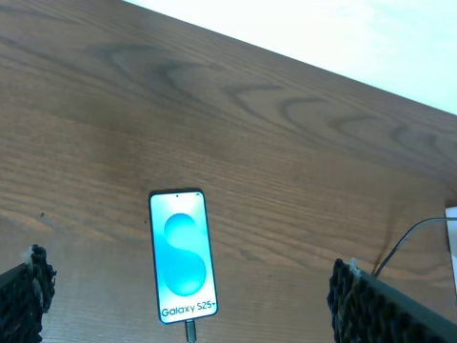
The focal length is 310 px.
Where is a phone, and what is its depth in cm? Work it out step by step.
Position in the image: (186, 286)
Endpoints: (177, 189), (188, 319)
Apparent span = √((188 − 177)² + (319 − 189)²) = 130 px
Physical span ≈ 16.0 cm
Depth = focal length × physical span / apparent span = 310 × 16.0 / 130 = 38.2 cm
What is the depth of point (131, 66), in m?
0.446
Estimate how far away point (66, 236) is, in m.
0.363
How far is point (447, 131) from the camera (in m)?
0.627
